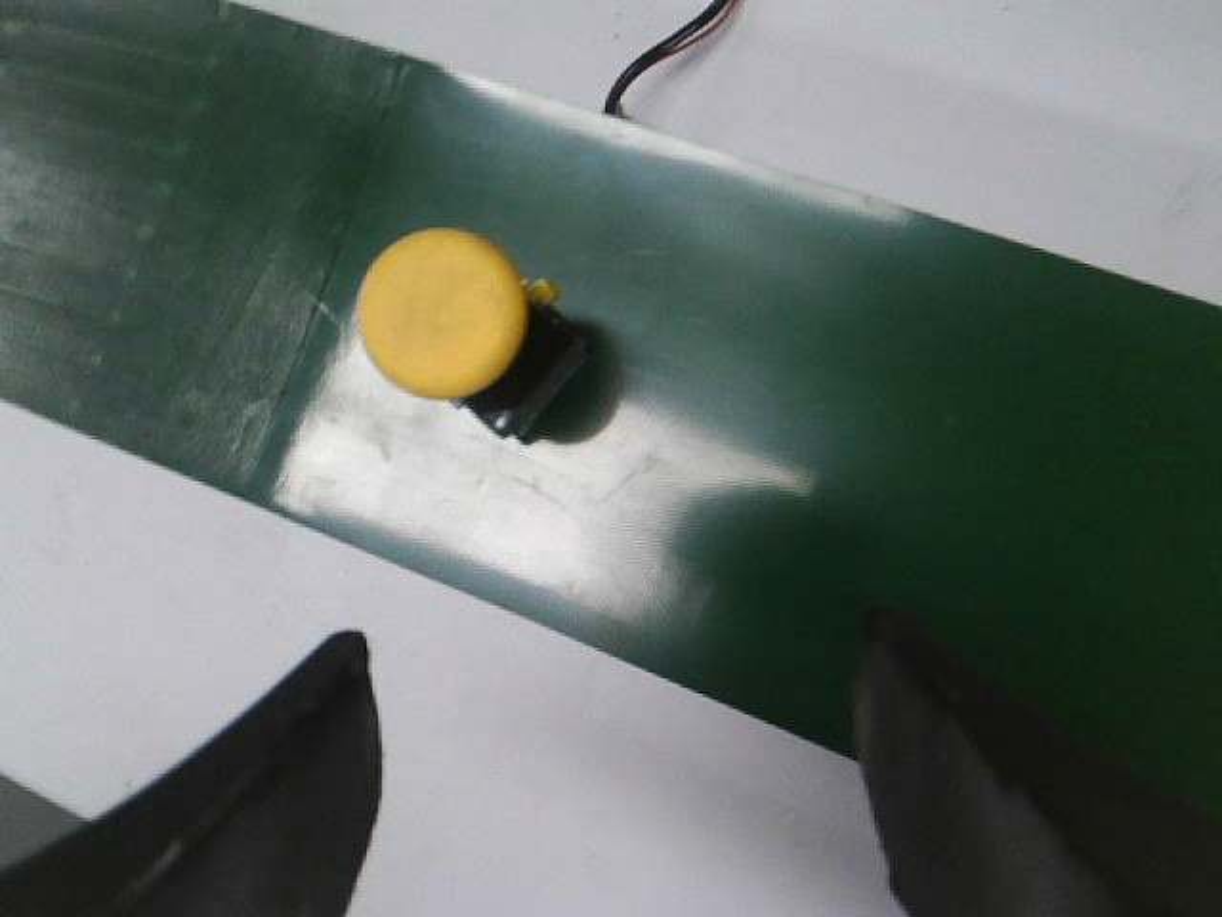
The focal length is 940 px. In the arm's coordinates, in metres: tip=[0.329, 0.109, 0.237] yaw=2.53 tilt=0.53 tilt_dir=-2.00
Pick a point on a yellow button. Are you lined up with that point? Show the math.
Yellow button: at (443, 297)
Going straight down, the gripper lands at: (683, 636)
Gap right in the picture ≈ -0.042 m
Gap up in the picture ≈ 0.072 m
Picture right, in the arm's axes = (cos(yaw), sin(yaw)) = (cos(2.53), sin(2.53)) = (-0.819, 0.574)
Picture up, in the arm's axes = (-sin(yaw), cos(yaw)) = (-0.574, -0.819)
Move = gap right × picture right + gap up × picture up = -0.042 × (-0.819, 0.574) + 0.072 × (-0.574, -0.819) = (-0.007, -0.083) m
Goal = tip + move = (0.329, 0.109) + (-0.007, -0.083) = (0.322, 0.026) m
Distance to move = √((-0.007)² + (-0.083)²) = 0.083 m
Lined up (within 0.02 m)? 0.083 ≥ 0.02, so no
